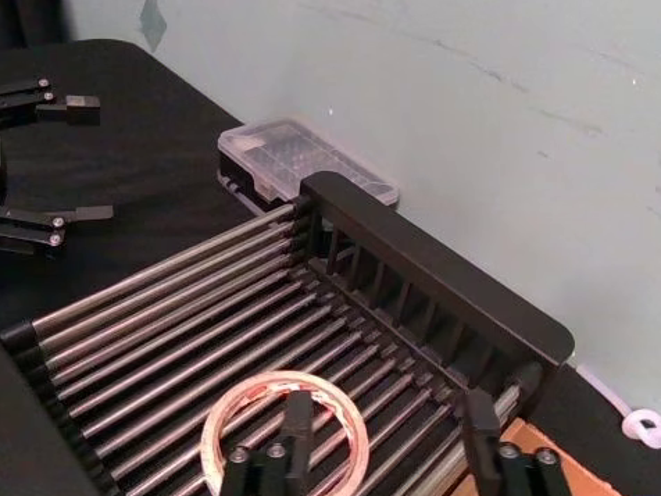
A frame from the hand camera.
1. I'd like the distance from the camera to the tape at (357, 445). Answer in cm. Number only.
31.4
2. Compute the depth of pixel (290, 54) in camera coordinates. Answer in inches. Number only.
21.0
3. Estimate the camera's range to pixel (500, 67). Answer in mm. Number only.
361
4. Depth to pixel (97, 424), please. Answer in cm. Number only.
32.4
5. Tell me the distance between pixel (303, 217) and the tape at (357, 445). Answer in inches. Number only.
6.7
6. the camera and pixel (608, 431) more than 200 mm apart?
yes
